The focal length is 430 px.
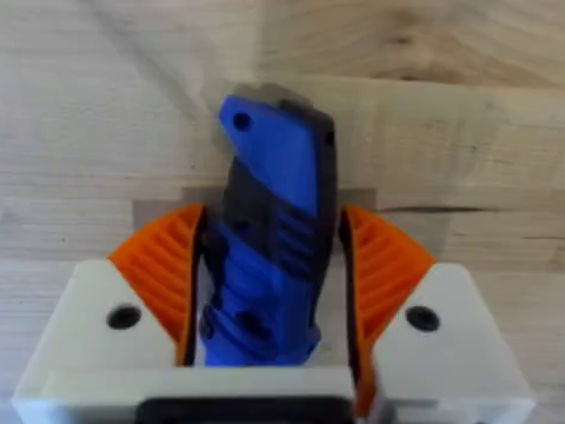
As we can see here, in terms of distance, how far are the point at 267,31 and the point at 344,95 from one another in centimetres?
4.2

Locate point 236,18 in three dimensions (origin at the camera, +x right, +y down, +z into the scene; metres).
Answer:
(-0.018, -0.077, 0.168)

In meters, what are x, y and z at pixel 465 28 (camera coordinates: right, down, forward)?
(0.075, -0.075, 0.179)

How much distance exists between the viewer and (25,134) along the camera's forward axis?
0.581 feet

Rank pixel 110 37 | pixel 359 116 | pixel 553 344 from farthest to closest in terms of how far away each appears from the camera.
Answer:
pixel 553 344, pixel 359 116, pixel 110 37

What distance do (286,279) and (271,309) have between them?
0.01m

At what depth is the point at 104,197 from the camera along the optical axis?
0.19 meters

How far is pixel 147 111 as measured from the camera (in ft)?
0.59

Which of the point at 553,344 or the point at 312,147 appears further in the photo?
the point at 553,344

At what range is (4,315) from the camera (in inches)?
8.31

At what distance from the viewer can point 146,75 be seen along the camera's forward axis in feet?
0.57

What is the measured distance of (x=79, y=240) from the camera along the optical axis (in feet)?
0.65

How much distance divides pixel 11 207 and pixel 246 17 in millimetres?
134

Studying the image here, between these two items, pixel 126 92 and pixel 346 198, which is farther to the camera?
pixel 346 198

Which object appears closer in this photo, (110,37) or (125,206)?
(110,37)

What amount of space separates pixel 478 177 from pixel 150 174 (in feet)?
0.50

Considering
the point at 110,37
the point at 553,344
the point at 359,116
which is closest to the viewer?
the point at 110,37

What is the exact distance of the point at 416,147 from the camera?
198 millimetres

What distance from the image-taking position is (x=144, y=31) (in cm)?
16.6

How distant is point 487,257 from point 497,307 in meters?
0.03

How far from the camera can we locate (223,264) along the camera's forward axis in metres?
0.18

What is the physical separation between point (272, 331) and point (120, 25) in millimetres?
139

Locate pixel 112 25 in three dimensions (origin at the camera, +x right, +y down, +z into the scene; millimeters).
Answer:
(-67, -73, 164)
